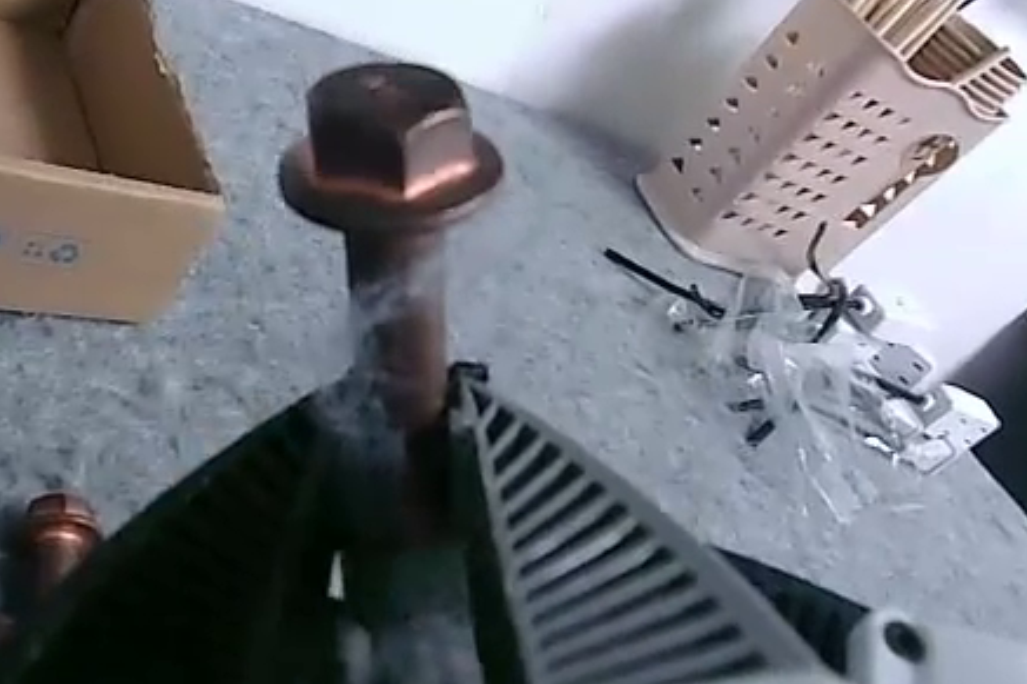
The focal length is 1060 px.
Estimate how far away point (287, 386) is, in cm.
33.8
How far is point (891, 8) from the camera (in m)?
0.622
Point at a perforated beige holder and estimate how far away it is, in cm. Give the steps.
Location: (840, 125)
Endpoints: (684, 249), (953, 13)
Span in the image = √((953 − 684)² + (249 − 13)²) = 358 px
True span ≈ 21.3 cm
Distance from the camera = focal length × true span ÷ span in the image = 1060 × 21.3 ÷ 358 = 63.1 cm
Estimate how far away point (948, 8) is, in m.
0.628
